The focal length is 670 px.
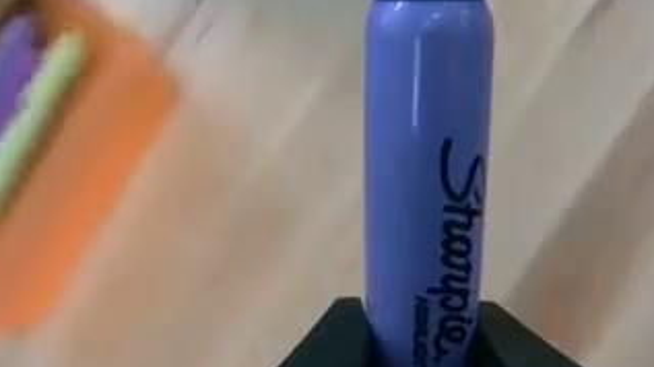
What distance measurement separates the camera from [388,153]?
0.09 metres

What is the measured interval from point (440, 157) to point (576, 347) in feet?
0.80

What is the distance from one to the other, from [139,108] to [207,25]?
0.06 m

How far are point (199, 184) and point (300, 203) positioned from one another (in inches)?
2.31

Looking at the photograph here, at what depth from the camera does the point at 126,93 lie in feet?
1.15

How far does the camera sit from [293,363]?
80 millimetres

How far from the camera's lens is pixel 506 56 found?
327 mm

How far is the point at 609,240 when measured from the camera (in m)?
0.30

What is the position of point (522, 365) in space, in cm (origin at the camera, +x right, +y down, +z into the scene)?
(2.4, 2.2, 7.9)

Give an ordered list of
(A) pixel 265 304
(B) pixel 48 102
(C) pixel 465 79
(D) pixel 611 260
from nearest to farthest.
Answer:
(C) pixel 465 79, (D) pixel 611 260, (A) pixel 265 304, (B) pixel 48 102

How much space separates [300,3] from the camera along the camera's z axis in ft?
1.20

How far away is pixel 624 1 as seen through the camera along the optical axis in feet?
1.03

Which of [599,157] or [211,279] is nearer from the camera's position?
[599,157]

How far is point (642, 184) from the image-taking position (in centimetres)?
29.7

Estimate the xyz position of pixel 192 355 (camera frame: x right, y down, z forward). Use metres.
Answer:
(-0.069, 0.090, 0.346)

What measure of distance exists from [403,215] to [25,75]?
1.179 feet

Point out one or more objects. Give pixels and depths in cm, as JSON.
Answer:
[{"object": "purple marker", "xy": [428, 155], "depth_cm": 8.3}]
